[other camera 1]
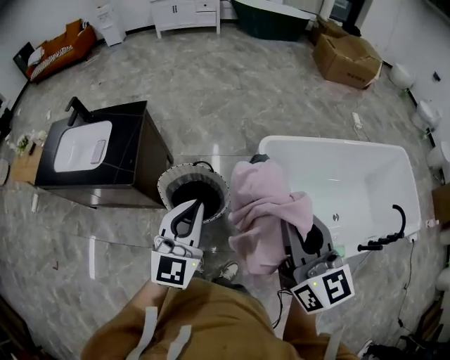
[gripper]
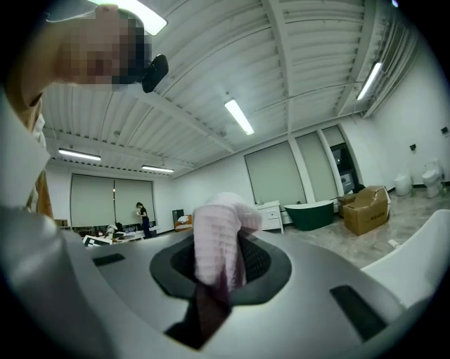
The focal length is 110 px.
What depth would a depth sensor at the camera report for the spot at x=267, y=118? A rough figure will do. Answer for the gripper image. The distance from the camera to the spot at x=267, y=118 is 8 feet.
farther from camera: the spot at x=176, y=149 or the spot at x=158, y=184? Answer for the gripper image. Depth comparison of the spot at x=176, y=149 and the spot at x=158, y=184: the farther is the spot at x=158, y=184.
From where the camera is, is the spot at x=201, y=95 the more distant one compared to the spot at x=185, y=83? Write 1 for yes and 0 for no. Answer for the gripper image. 1
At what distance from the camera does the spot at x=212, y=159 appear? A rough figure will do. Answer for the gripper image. Seen from the camera, the spot at x=212, y=159 lies at a depth of 13 feet.
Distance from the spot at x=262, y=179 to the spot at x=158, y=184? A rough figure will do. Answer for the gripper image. Measured point to point, the spot at x=158, y=184 and the spot at x=262, y=179 are 16 feet apart.
